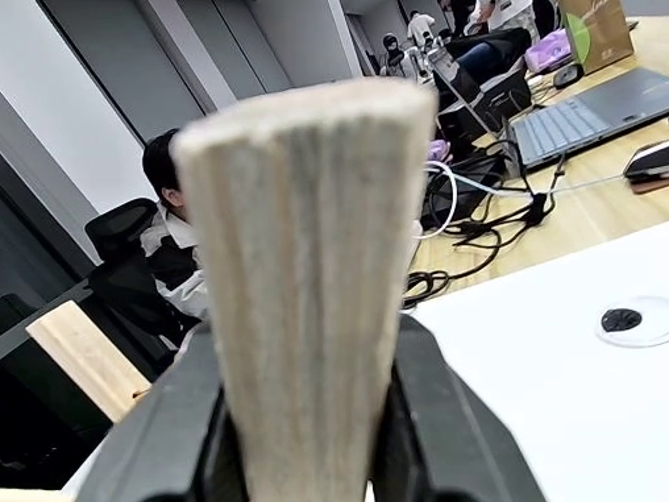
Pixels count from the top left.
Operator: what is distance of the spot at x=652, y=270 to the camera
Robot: 34.5 cm
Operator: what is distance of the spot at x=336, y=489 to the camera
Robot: 7.0 cm
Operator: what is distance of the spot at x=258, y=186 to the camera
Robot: 4.9 cm
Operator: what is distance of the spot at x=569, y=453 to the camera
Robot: 24.1 cm
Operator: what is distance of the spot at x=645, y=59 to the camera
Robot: 90.2 cm
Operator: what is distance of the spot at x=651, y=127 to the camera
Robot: 60.3 cm
